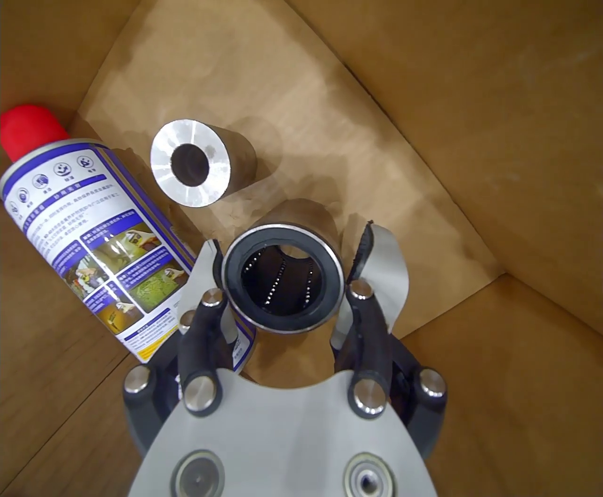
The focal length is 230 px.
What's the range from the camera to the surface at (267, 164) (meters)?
Approximately 0.142 meters.
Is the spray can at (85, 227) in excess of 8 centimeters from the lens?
Yes.
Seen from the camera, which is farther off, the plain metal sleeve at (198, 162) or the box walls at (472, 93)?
The plain metal sleeve.
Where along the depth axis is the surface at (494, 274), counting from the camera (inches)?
Approximately 5.9 inches.
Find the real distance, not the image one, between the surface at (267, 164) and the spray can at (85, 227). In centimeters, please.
Approximately 10.1 centimeters.
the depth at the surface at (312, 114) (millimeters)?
Approximately 130 millimeters.
